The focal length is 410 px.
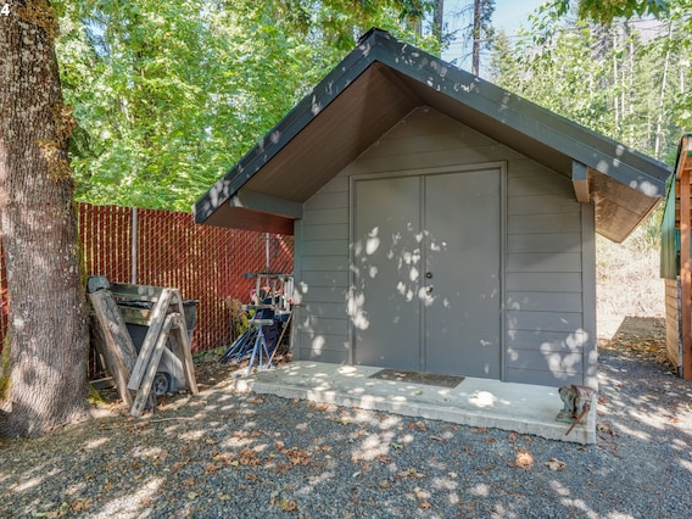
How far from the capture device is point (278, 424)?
3321mm

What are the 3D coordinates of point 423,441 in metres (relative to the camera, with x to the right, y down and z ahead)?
(0.56, 1.32, 3.02)

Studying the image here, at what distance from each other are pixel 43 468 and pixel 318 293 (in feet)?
10.0

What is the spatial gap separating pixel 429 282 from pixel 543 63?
7.93 m

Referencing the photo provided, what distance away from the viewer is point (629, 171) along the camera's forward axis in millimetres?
2907

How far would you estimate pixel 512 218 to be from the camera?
13.5 feet

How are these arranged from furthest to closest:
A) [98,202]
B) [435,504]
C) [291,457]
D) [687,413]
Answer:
[98,202]
[687,413]
[291,457]
[435,504]

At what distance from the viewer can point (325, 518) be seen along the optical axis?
213 centimetres

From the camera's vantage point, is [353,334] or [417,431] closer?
[417,431]

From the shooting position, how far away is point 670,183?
5.52 m

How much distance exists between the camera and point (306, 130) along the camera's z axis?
12.8ft

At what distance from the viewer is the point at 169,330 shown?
3.76 metres

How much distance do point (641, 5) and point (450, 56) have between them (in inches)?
460

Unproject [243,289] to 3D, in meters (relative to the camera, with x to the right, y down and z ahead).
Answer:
(-1.70, 0.49, 6.81)

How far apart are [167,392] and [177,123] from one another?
5073 millimetres

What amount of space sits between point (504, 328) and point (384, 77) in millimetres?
2685

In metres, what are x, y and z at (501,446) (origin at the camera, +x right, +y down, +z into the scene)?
(1.10, 1.32, 2.94)

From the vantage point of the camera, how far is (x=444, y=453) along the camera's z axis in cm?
284

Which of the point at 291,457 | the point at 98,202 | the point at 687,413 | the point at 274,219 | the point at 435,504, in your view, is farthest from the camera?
the point at 98,202

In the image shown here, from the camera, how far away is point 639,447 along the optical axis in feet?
9.92

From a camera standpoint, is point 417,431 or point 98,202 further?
point 98,202

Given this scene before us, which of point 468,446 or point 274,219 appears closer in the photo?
point 468,446

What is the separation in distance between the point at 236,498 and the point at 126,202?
6.00m
